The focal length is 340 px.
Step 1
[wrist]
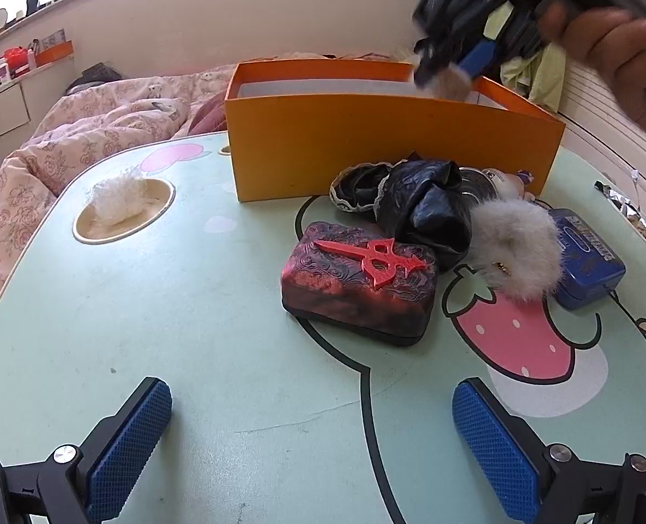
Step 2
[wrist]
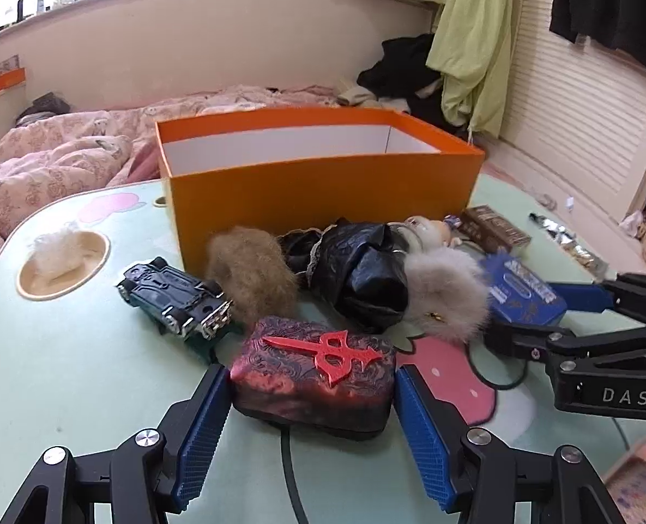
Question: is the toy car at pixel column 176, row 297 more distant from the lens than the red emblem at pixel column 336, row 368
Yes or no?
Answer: Yes.

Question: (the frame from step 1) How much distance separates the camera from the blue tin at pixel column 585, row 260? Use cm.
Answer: About 14.4 cm.

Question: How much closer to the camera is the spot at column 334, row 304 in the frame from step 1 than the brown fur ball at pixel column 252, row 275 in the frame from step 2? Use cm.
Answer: 2.3 cm.

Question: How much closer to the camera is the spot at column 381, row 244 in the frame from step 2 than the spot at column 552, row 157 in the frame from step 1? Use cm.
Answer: 4.8 cm.

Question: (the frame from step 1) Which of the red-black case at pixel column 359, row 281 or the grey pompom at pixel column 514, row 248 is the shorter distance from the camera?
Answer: The red-black case.

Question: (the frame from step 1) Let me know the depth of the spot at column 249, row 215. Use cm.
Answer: About 19.2 cm.

